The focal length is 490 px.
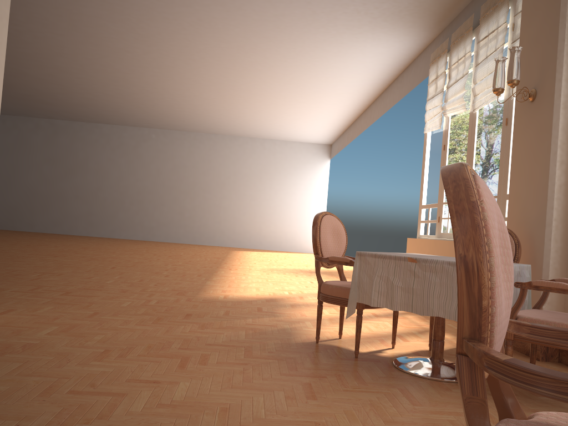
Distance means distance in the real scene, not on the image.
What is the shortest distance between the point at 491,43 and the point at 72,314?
5.13 metres

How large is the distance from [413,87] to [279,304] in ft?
17.8

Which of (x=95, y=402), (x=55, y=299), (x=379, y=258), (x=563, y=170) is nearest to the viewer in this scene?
(x=95, y=402)

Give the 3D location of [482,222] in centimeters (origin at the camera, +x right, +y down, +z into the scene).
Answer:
(32, 1, 79)

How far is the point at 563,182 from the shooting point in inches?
136

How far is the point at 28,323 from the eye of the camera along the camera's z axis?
3.33 metres

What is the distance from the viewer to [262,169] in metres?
17.8

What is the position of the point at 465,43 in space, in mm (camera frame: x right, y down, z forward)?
(2323, -2243, 6289)

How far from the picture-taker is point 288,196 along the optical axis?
58.4 ft

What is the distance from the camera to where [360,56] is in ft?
29.2

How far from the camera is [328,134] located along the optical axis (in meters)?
16.1

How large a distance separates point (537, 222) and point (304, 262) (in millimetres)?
9037

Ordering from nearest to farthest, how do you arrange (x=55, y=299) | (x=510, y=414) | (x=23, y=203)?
1. (x=510, y=414)
2. (x=55, y=299)
3. (x=23, y=203)

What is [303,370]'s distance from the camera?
2.74 metres

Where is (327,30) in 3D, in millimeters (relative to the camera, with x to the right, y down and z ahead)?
(697, -3011, 7868)

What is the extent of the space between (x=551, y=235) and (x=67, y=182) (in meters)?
16.8

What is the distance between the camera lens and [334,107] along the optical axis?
1258 cm

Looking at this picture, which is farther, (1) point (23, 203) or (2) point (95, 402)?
(1) point (23, 203)

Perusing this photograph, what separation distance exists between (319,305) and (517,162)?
6.52 ft

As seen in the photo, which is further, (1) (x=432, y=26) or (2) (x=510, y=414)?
(1) (x=432, y=26)

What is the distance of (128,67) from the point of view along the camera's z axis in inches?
418

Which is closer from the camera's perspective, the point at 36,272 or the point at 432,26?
the point at 36,272

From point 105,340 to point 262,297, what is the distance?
8.48 feet
